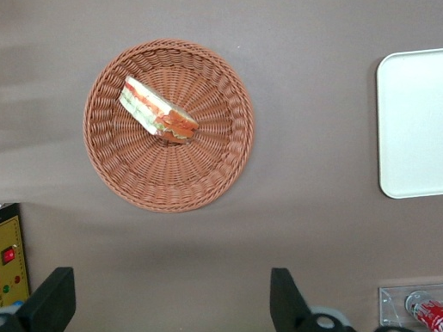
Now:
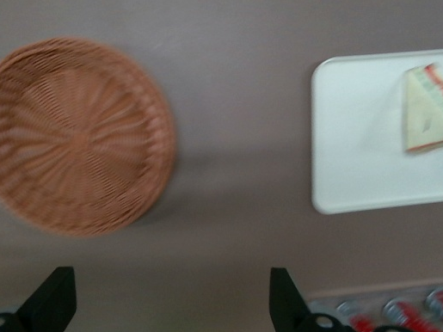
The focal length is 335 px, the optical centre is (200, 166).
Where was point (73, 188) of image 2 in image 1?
[162, 171]
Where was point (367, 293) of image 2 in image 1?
[439, 283]
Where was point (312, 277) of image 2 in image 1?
[381, 263]
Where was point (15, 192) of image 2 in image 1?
[113, 172]
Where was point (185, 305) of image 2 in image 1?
[257, 287]
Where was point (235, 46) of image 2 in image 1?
[306, 45]
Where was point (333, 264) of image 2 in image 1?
[402, 251]
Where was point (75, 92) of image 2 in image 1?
[167, 86]
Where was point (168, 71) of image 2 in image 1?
[246, 68]
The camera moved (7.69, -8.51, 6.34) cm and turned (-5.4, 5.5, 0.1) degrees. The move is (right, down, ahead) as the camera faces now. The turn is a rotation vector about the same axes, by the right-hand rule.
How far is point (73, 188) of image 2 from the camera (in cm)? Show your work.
Match in image 1: (162, 171)
Lens distortion: small
With the camera's turn undone = (162, 171) rotated by (5.4, -5.5, -0.1) degrees = (129, 139)
Disparity in x = 129 - 73 = 56 px
Pixels from centre = 129 - 200 = -71 px
Depth = (focal length * move right - pixels from centre * move ahead) / disparity = (335 * 7.69 - (-71) * 6.34) / 56 = (2576.15 - (-450.14)) / 56 = 3026.29 / 56 = 54.0 cm
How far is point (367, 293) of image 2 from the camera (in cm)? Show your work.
Match in image 1: (439, 283)
Lens distortion: small
With the camera's turn undone = (439, 283) rotated by (5.4, -5.5, -0.1) degrees = (388, 242)
Disparity in y = 242 - 293 = -51 px
Pixels from centre = 242 - 166 = 76 px
Depth = (focal length * move down - pixels from centre * move ahead) / disparity = (335 * (-8.51) - 76 * 6.34) / (-51) = (-2850.85 - 481.84) / (-51) = -3332.69 / (-51) = 65.3 cm
